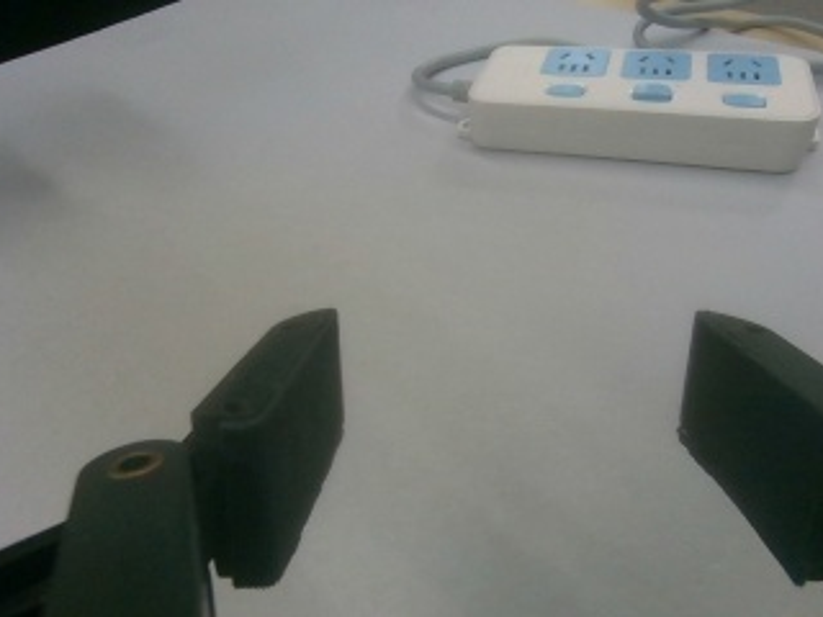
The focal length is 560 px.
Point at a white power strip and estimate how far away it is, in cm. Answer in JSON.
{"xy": [664, 106], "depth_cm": 26.4}
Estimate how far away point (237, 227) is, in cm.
27.7
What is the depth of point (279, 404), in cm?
7.1
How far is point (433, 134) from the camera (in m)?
0.32
